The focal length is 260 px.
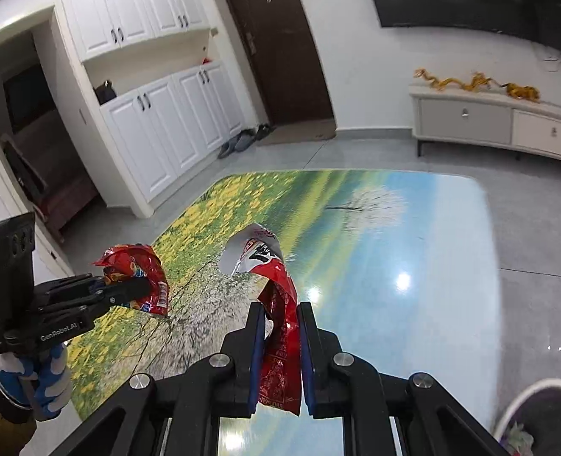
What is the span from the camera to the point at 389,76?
1.418 meters

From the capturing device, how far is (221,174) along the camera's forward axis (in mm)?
2053

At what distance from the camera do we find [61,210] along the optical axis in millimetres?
2430

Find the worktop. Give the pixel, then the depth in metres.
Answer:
(432,246), 0.282 metres

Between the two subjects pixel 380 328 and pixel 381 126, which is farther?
pixel 381 126

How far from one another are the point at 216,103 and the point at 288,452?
261.4 cm

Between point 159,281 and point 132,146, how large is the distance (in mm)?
1833

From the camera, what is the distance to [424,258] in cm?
27.4

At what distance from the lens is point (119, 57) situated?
147.8 centimetres

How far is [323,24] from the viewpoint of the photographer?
1369 millimetres

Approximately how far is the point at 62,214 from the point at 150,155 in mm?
1919

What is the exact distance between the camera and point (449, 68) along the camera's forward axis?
3.794 feet

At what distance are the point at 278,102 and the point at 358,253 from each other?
2660 millimetres

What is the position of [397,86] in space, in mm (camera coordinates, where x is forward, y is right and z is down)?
(1438, 778, -958)

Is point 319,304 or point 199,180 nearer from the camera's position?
point 319,304

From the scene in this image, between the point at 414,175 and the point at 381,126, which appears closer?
the point at 414,175

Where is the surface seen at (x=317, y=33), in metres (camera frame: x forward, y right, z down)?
(1.436, 0.255, -1.365)

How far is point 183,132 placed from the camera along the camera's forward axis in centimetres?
201.9
